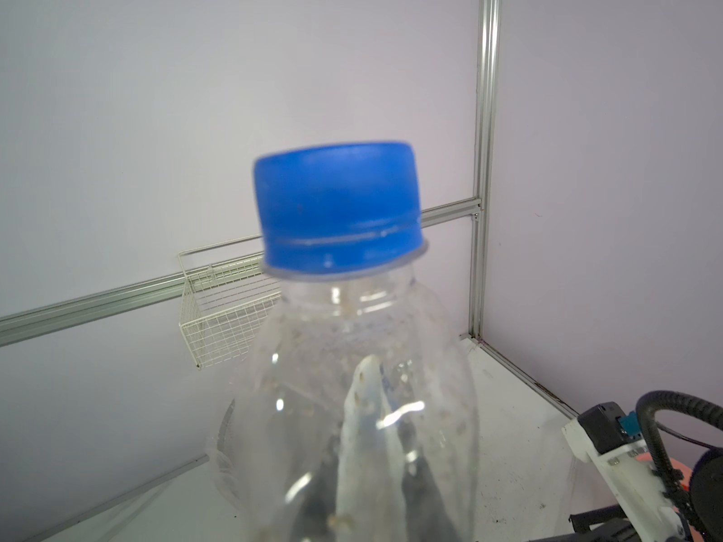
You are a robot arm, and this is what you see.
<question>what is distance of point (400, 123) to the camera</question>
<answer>65.0 centimetres</answer>
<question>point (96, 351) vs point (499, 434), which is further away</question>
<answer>Point (499, 434)</answer>
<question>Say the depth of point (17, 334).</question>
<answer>49.0 centimetres</answer>
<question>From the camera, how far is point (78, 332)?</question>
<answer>54.2 centimetres</answer>
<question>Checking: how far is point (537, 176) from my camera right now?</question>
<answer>64.7 centimetres</answer>
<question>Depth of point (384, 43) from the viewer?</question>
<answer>58.3 centimetres</answer>
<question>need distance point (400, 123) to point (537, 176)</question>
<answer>32.0 centimetres</answer>
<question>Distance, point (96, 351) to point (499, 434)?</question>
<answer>79.3 centimetres</answer>
